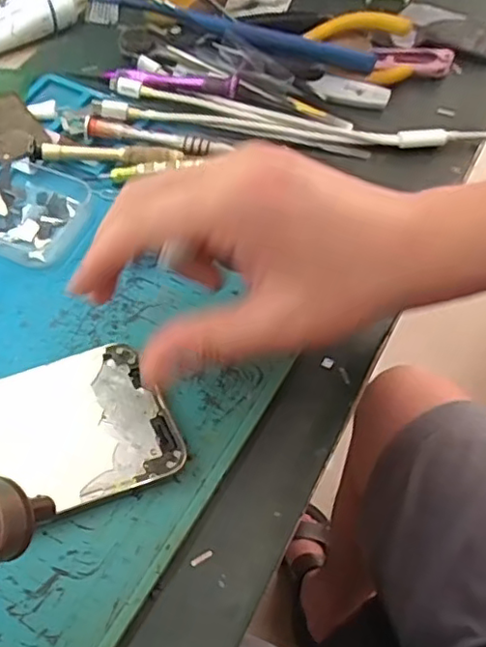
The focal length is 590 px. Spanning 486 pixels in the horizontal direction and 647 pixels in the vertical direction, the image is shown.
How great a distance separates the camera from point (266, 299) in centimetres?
24.4

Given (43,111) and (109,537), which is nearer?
(109,537)

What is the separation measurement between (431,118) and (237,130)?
4.81 inches

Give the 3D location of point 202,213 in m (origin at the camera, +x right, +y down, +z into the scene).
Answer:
(-0.018, -0.038, 0.244)

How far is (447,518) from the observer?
1.764 feet

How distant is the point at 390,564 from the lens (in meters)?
0.571

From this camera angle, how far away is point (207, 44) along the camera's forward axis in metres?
0.448

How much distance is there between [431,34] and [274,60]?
0.124 m

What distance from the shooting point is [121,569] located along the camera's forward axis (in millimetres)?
230

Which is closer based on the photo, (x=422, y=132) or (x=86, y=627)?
(x=86, y=627)

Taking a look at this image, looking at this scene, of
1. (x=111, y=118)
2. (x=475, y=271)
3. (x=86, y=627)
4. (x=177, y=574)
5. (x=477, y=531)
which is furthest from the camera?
(x=477, y=531)

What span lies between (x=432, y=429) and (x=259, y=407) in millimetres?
358

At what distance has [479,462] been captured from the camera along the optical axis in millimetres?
575

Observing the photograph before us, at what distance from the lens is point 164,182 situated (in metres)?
0.259

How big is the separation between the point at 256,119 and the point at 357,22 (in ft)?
0.349

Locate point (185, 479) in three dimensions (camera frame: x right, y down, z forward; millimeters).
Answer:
(-27, 73, 264)

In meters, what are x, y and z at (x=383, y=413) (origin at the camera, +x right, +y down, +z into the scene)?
(0.144, 0.107, 0.684)

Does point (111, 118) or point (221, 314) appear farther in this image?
point (111, 118)

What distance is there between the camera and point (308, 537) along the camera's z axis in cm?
98.0

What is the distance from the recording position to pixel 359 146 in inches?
16.85

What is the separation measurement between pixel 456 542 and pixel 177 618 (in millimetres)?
372

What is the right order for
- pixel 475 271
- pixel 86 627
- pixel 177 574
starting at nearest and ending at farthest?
pixel 86 627, pixel 177 574, pixel 475 271
